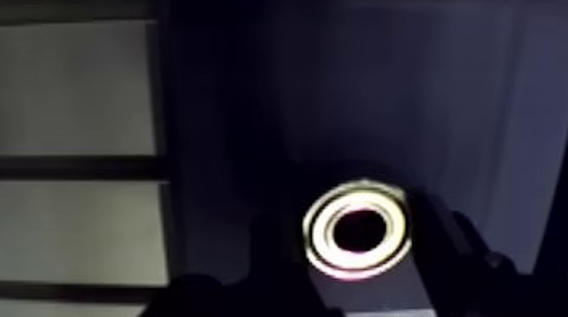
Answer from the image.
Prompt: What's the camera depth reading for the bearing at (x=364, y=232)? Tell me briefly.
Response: Approximately 18 cm.

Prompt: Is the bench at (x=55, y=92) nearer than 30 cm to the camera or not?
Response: yep

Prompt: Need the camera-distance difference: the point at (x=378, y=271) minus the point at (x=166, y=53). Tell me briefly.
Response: 5 cm more distance.

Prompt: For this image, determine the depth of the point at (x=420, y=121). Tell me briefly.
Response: The point at (x=420, y=121) sits about 17 cm away.

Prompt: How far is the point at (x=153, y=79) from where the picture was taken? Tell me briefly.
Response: 17 cm from the camera.

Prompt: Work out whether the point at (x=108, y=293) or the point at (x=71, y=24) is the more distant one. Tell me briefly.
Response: The point at (x=108, y=293), I'd say.

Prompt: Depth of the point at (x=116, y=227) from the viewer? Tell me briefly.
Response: Approximately 19 cm.

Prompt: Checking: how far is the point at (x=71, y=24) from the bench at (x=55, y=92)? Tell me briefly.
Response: approx 2 cm

